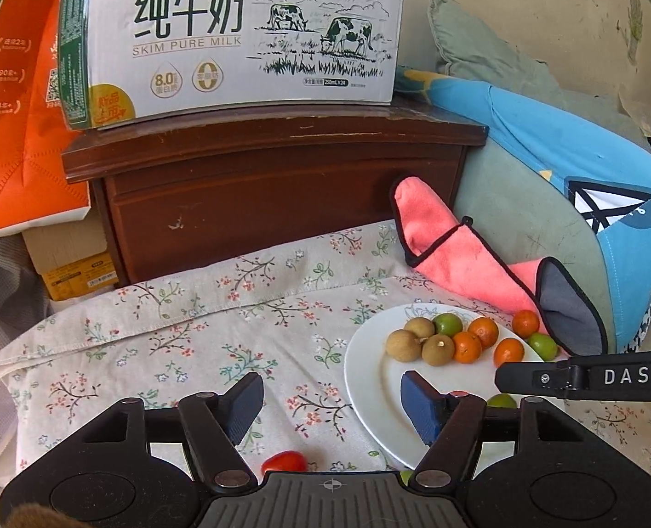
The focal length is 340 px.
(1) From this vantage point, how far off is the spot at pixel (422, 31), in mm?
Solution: 596 millimeters
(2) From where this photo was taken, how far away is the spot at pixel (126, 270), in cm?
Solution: 32 centimeters
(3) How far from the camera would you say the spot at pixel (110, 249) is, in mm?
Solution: 298 millimeters
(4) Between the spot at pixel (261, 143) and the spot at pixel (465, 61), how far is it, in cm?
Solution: 55 centimeters
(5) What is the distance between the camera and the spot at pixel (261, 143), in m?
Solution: 0.29 meters
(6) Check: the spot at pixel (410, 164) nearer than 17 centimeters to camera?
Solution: no
